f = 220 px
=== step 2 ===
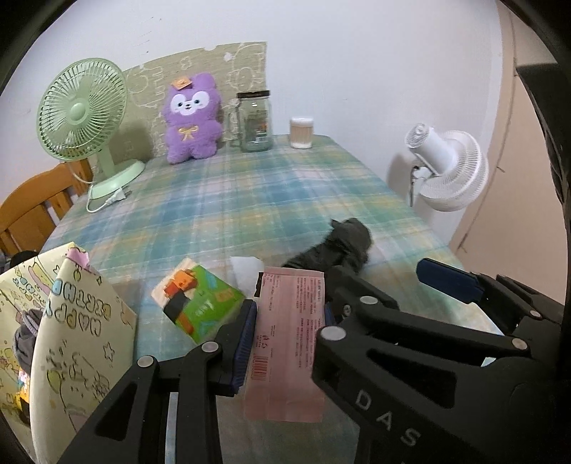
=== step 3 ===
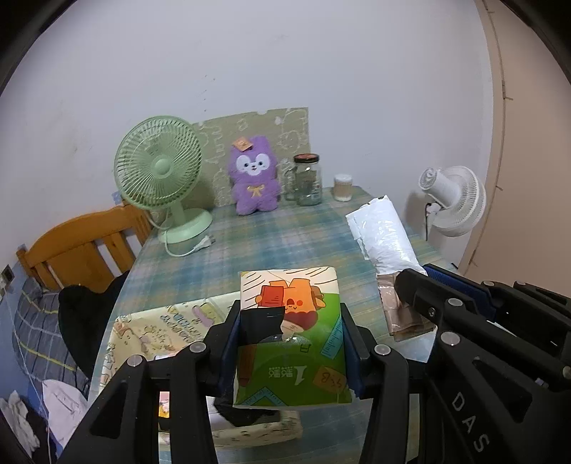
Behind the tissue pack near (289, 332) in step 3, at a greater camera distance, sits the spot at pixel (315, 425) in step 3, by 9.3 centimetres.
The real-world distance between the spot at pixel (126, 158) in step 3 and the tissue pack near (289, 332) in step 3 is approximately 46.9 centimetres.
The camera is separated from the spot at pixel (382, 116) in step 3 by 60.5 centimetres.
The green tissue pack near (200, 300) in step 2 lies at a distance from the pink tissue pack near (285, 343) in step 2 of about 8.3 centimetres.
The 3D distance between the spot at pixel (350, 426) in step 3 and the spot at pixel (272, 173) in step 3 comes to 58.6 centimetres.
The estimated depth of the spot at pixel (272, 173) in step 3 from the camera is 58.3 centimetres.
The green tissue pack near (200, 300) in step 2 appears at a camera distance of 15.5 centimetres.
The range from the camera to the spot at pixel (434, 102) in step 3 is 58.4 centimetres.
